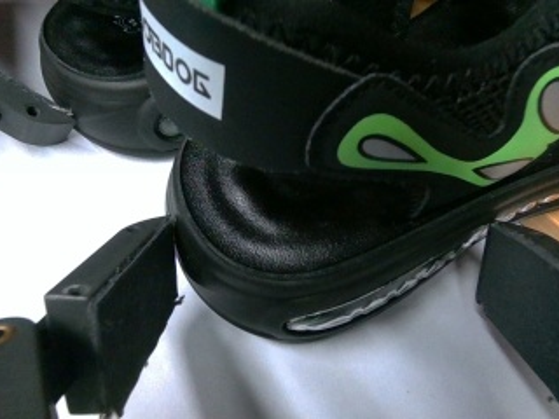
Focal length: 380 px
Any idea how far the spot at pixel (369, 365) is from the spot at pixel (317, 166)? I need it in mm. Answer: 66mm
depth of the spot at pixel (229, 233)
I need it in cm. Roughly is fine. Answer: 10cm
